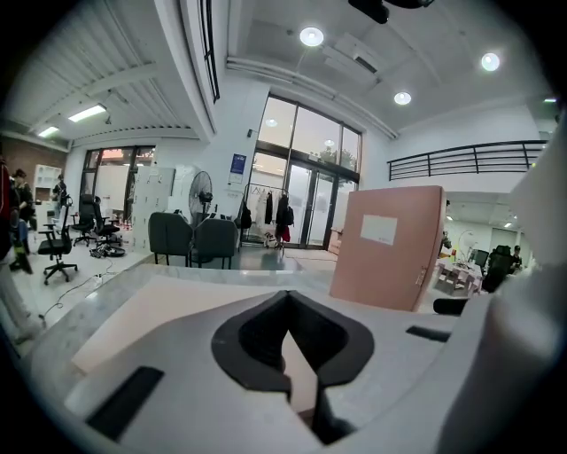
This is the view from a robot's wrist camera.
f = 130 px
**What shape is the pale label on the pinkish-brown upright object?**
The label is roughly rectangular.

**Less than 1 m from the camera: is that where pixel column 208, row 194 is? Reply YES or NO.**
NO

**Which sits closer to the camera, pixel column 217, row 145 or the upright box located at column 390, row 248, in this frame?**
upright box located at column 390, row 248

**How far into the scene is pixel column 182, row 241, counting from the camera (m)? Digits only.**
1.07

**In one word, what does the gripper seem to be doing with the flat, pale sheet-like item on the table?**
Gripping

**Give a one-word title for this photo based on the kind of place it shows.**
Office

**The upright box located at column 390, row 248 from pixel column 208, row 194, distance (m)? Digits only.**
2.29

